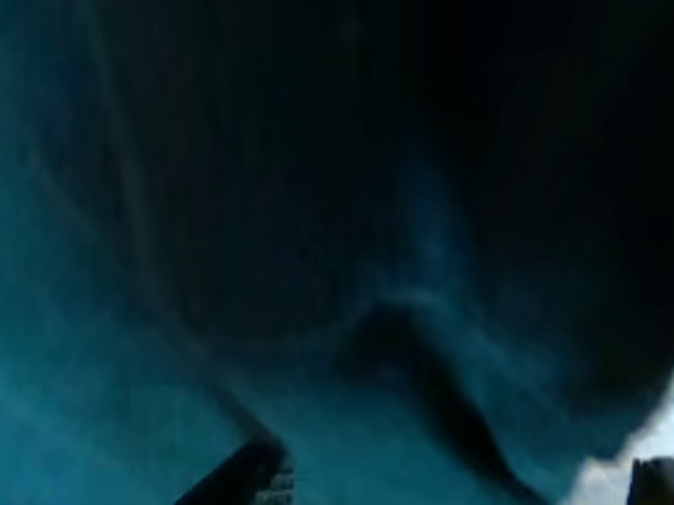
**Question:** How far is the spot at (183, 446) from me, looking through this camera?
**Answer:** Close to 12.1 centimeters.

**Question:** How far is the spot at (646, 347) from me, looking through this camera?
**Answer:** Close to 9.4 centimeters.

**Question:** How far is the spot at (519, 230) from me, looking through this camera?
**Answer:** Close to 8.7 centimeters.

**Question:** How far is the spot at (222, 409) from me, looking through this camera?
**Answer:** Close to 11.4 centimeters.

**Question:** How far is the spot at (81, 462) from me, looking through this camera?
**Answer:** Close to 12.6 centimeters.

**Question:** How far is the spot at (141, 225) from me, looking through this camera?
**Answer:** Close to 9.9 centimeters.

